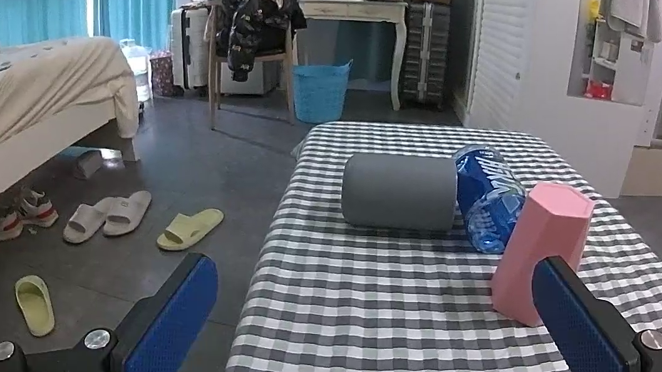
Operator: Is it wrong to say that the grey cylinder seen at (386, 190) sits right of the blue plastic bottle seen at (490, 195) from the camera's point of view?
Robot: yes
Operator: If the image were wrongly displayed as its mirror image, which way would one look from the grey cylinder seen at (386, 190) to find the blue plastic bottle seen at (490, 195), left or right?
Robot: left
